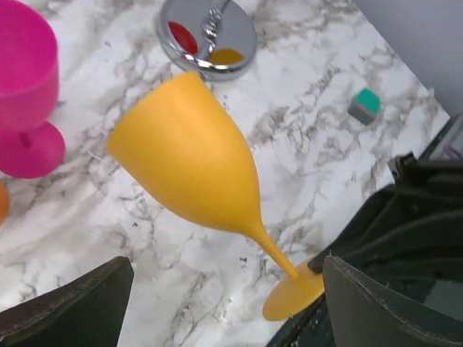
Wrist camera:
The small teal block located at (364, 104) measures 5.0 cm across.
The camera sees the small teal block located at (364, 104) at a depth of 58.8 cm.
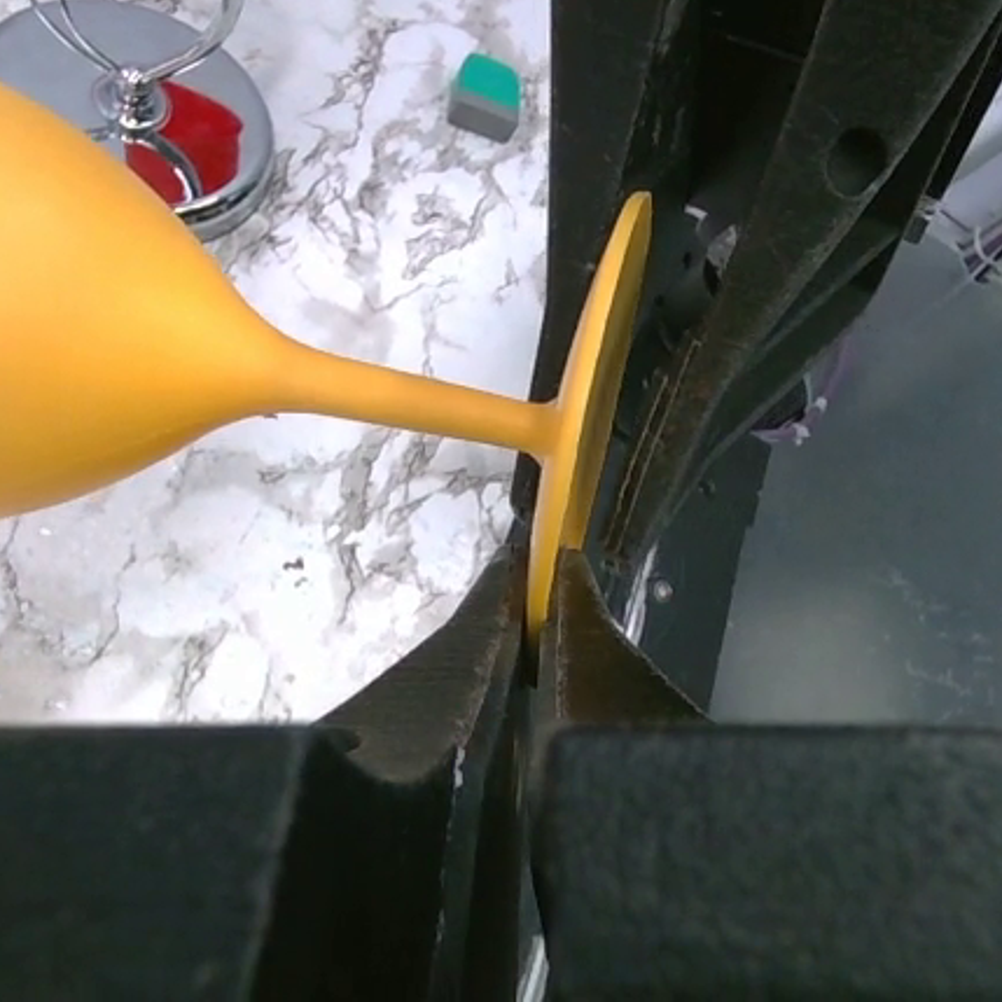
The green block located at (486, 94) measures 4.8 cm across.
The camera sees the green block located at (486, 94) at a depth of 59.4 cm.
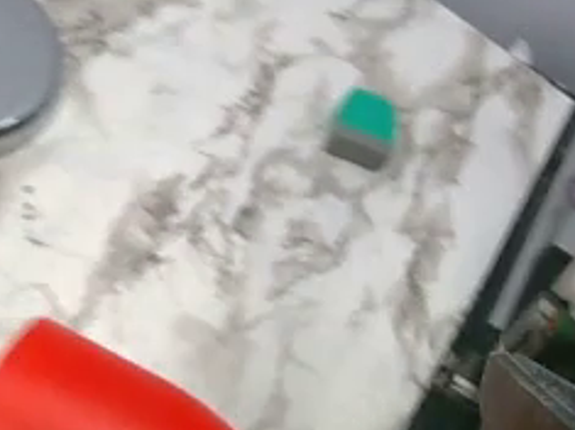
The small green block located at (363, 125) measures 4.8 cm across.
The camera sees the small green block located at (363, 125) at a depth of 67.1 cm.
